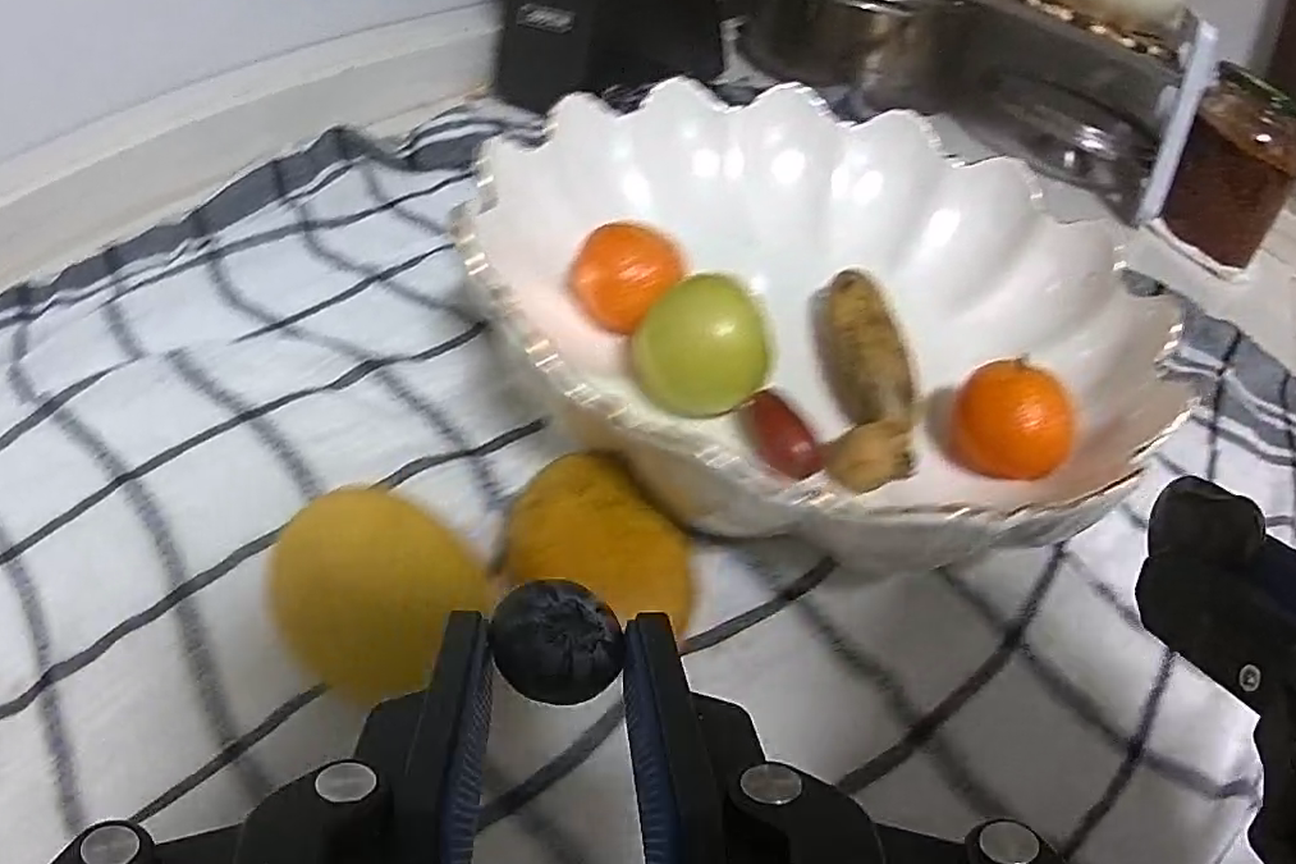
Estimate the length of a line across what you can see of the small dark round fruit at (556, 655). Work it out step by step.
Physical size: about 2.0 cm
Edge pixels: (556, 580), (556, 704)
Apparent size = 704 - 580 = 124 px
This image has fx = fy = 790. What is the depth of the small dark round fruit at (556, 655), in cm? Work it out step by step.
Distance from the camera = focal length * physical size / apparent size = 790 * 2.0 / 124 = 12.7 cm
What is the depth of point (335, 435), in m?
0.279
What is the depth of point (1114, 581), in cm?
23.5
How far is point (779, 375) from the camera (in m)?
0.300
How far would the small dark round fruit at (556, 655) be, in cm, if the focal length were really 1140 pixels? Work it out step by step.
Distance from the camera = focal length * physical size / apparent size = 1140 * 2.0 / 124 = 18.4 cm
